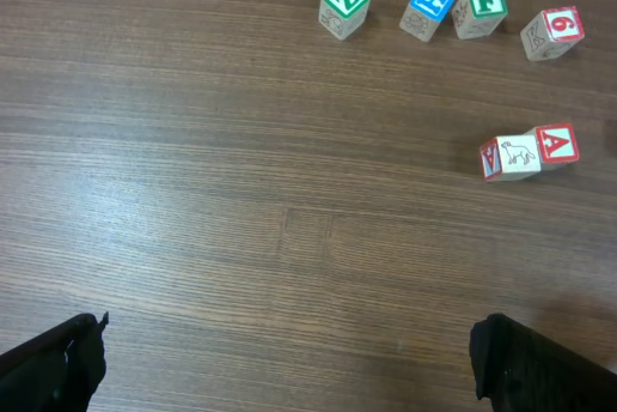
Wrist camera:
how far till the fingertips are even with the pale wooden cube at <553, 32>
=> Around 0.27m forward.
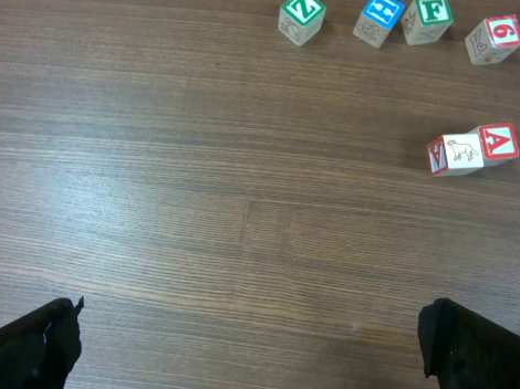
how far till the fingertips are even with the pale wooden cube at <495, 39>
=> Around 0.27m forward.
